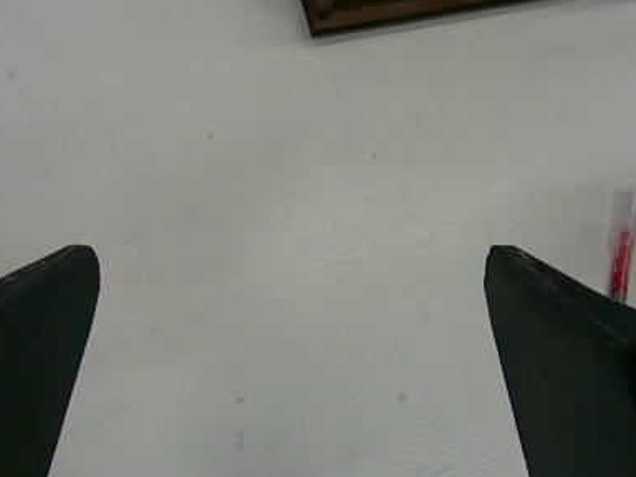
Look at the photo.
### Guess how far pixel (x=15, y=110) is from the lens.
37.4 cm

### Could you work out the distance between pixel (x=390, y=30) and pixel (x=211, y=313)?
21.6 cm

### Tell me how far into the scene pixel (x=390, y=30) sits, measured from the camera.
42.0 cm

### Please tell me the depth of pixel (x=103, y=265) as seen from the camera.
36.6 cm

